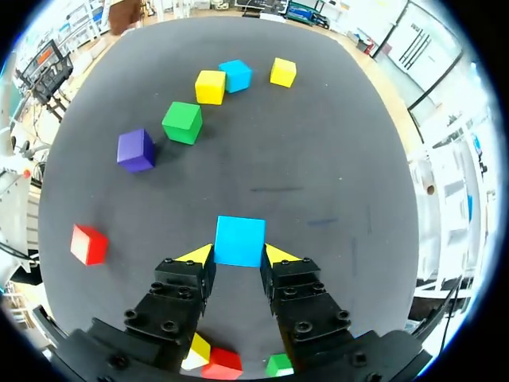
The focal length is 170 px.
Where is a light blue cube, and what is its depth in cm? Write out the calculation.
Position in the image: (239, 239)
Edge pixels: (214, 239), (265, 244)
Span in the image = √((265 - 214)² + (244 - 239)²) = 51 px
Real span ≈ 3.2 cm
Distance from the camera = focal length × real span / span in the image = 170 × 3.2 / 51 = 10.7 cm
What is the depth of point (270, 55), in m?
0.23
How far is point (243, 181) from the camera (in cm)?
16.2
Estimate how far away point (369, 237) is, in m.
0.16
